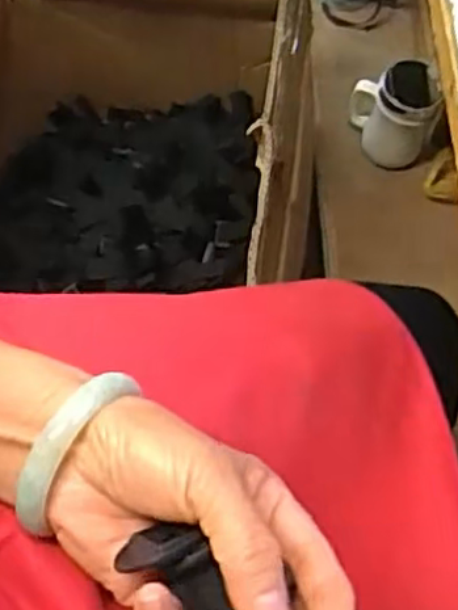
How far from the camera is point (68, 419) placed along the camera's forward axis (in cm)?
32.3

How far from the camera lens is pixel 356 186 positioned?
3.427 feet

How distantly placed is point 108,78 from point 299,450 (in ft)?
2.496

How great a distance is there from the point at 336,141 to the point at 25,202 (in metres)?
0.401

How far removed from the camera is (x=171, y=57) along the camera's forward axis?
40.41 inches

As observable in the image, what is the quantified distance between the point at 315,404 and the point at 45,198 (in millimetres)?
667

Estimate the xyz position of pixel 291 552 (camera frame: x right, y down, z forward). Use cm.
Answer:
(2.4, 9.2, 31.7)

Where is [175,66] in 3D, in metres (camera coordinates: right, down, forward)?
(-0.069, -0.306, 1.041)

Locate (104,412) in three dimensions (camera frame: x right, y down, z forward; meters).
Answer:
(-0.048, 0.041, 0.322)

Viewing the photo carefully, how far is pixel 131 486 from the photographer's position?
0.311 m

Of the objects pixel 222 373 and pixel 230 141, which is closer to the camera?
pixel 222 373

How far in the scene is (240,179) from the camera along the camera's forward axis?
3.203 ft

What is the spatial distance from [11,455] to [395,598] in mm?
226

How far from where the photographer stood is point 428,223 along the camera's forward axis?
39.78 inches

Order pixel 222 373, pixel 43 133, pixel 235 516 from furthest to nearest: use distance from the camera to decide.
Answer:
pixel 43 133 → pixel 222 373 → pixel 235 516

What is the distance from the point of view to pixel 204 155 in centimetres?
99.6

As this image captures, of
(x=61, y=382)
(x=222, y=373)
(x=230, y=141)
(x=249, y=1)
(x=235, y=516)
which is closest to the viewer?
(x=235, y=516)

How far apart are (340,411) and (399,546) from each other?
0.258 feet

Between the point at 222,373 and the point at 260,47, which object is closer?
the point at 222,373

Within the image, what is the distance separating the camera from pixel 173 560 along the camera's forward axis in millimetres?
311

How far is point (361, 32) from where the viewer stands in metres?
1.112

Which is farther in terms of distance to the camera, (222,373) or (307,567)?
(222,373)

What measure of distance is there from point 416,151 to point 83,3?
0.437m
